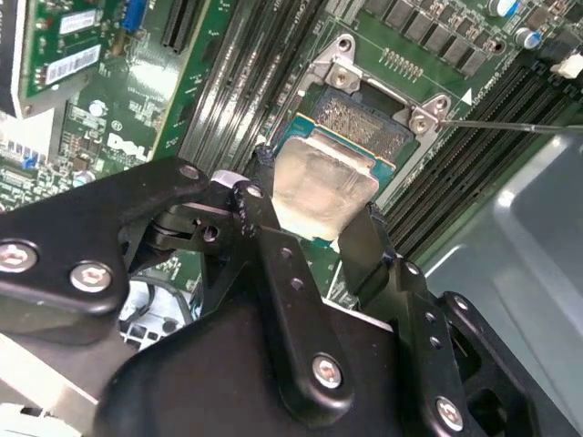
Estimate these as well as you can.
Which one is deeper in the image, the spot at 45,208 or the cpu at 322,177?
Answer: the cpu at 322,177
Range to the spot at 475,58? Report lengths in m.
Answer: 0.158 meters
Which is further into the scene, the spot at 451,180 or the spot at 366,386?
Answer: the spot at 451,180
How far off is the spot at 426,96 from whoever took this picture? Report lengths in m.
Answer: 0.173 meters
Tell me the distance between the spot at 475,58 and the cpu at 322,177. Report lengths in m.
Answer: 0.089 meters
